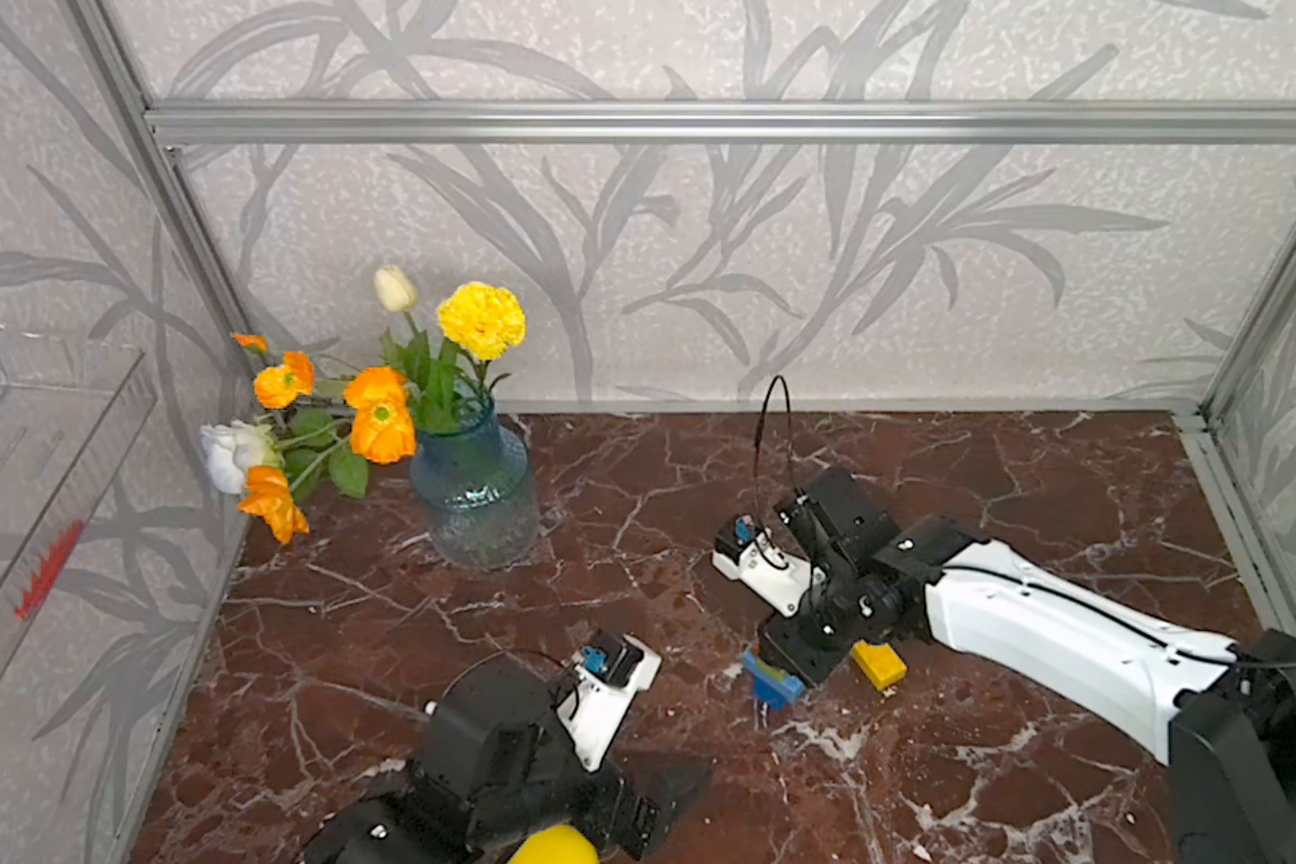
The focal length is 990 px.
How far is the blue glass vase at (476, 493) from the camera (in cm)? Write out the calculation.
True size ≈ 11.1 cm
Edges: (422, 508), (529, 478)
Apparent size = √((529 - 422)² + (508 - 478)²) = 111 px
Distance from the camera = focal length · true size / apparent size = 990 · 11.1 / 111 = 99.0 cm
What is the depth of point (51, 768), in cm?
85.9
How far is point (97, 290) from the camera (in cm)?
92.3
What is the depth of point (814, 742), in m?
0.953
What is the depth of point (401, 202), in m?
1.051
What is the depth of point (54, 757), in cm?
86.5
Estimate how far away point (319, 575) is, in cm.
107.8
